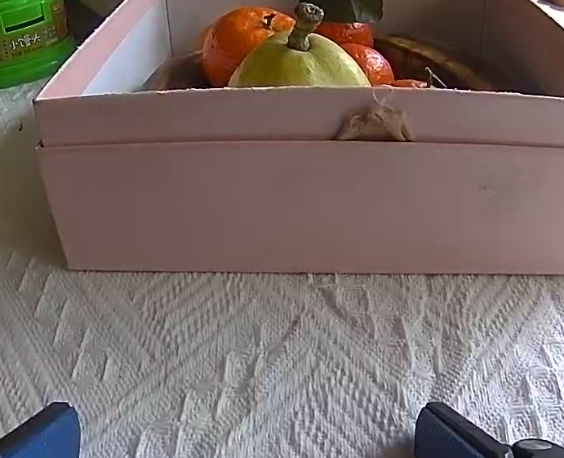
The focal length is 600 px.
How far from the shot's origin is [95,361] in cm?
17.9

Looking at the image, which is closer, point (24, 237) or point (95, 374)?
point (95, 374)

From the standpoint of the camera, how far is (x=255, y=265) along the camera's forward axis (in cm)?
20.7

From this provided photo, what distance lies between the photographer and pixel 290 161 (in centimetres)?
18.4

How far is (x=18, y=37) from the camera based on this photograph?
0.358m

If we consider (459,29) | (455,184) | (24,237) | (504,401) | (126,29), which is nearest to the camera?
(504,401)

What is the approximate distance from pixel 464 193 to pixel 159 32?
0.686 ft

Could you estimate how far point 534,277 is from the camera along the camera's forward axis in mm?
206

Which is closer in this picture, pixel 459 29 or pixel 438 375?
pixel 438 375

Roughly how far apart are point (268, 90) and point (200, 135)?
25 mm

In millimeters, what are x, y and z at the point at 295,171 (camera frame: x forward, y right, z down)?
(185, 4, -18)

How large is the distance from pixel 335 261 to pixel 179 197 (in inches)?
2.22

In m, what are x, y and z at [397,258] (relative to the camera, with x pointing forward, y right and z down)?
(0.203, 0.039, 0.010)

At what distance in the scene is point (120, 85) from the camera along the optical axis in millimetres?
261

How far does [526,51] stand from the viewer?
274 millimetres

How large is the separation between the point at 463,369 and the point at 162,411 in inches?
3.48

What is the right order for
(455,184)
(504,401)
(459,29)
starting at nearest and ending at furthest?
(504,401), (455,184), (459,29)

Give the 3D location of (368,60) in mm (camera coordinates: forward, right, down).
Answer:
(267, 40, -76)

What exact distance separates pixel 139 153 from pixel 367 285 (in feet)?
0.284

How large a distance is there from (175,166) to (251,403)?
0.246ft

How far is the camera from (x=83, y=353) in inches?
7.13

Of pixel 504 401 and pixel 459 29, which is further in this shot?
pixel 459 29

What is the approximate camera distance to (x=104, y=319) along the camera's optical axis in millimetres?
193
